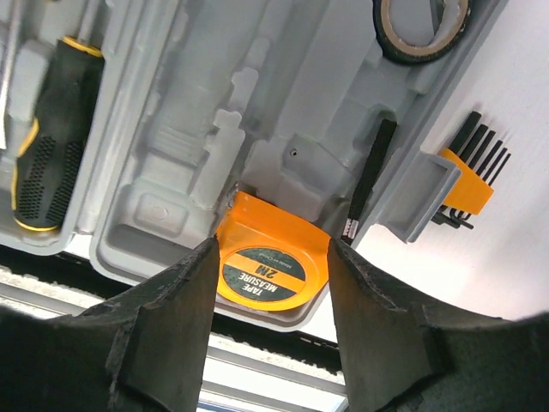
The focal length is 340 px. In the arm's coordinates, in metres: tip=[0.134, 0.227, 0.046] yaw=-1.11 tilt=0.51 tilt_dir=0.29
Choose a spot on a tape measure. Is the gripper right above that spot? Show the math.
Tape measure: pixel (273, 263)
Spot straight below the gripper: (272, 241)
Offset right in the picture: about 0.000 m
Offset up in the picture: about -0.013 m
Picture right, in the arm's axes = (cos(yaw), sin(yaw)) = (cos(-1.11), sin(-1.11)) = (0.445, -0.896)
Picture up, in the arm's axes = (-sin(yaw), cos(yaw)) = (0.896, 0.445)
Move = offset right * picture right + offset up * picture up = 0.000 * (0.445, -0.896) + (-0.013) * (0.896, 0.445) = (-0.012, -0.006) m
Target = tip + move = (0.134, 0.227) + (-0.012, -0.006) = (0.122, 0.221) m
Distance to move = sqrt((-0.012)^2 + (-0.006)^2) = 0.013 m
Lined up (within 0.02 m)? 0.013 < 0.02, so yes
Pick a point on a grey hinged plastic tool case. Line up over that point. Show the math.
Grey hinged plastic tool case: pixel (263, 94)
Spot straight below the gripper: (272, 241)
Offset right in the picture: about -0.002 m
Offset up in the picture: about 0.061 m
Picture right, in the arm's axes = (cos(yaw), sin(yaw)) = (cos(-1.11), sin(-1.11)) = (0.445, -0.896)
Picture up, in the arm's axes = (-sin(yaw), cos(yaw)) = (0.896, 0.445)
Move = offset right * picture right + offset up * picture up = -0.002 * (0.445, -0.896) + 0.061 * (0.896, 0.445) = (0.054, 0.029) m
Target = tip + move = (0.134, 0.227) + (0.054, 0.029) = (0.188, 0.256) m
Distance to move = sqrt(0.054^2 + 0.029^2) = 0.061 m
Lined up before moving (within 0.02 m)? 0.061 >= 0.02, so no
